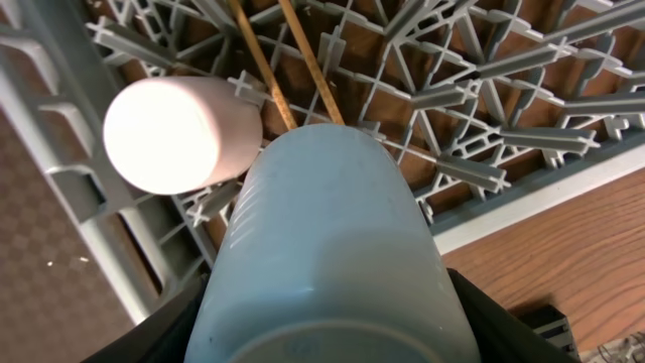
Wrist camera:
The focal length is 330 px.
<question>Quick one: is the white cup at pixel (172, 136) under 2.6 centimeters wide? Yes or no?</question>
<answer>no</answer>
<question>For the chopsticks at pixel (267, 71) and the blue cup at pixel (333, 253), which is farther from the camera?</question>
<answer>chopsticks</answer>
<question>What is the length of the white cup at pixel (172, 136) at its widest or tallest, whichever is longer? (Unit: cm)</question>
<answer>9.5</answer>
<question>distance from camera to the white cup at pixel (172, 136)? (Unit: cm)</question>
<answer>15.5</answer>
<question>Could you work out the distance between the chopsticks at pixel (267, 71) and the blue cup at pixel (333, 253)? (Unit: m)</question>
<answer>0.196</answer>
